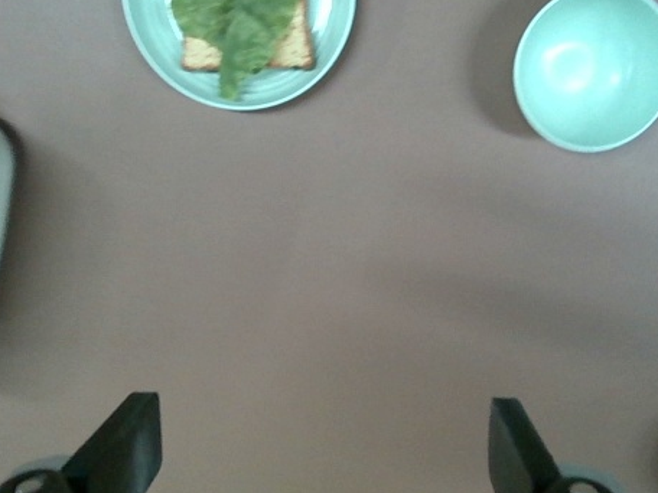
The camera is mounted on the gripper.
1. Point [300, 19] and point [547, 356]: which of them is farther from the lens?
I think point [547, 356].
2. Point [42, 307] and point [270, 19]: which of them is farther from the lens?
I think point [42, 307].
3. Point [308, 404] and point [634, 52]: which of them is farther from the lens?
I think point [308, 404].
